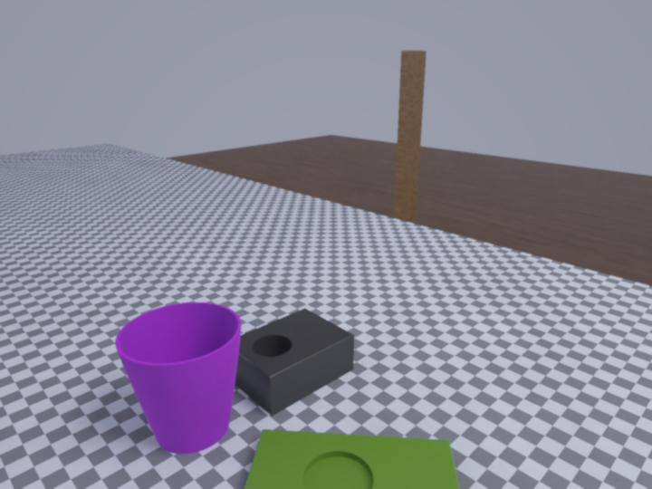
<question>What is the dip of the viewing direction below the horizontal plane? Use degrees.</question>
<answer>21</answer>
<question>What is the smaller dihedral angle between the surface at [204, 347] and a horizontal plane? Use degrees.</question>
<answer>80</answer>
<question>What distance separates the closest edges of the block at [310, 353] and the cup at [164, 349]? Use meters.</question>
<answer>0.012</answer>
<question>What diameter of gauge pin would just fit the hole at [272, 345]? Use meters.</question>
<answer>0.025</answer>
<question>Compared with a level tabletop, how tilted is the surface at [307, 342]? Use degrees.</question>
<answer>0</answer>
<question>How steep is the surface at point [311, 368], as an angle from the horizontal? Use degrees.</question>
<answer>90</answer>
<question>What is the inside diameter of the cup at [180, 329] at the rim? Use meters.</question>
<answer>0.058</answer>
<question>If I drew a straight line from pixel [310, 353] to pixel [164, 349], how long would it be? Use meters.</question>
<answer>0.083</answer>
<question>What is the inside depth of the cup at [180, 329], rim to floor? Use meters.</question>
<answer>0.054</answer>
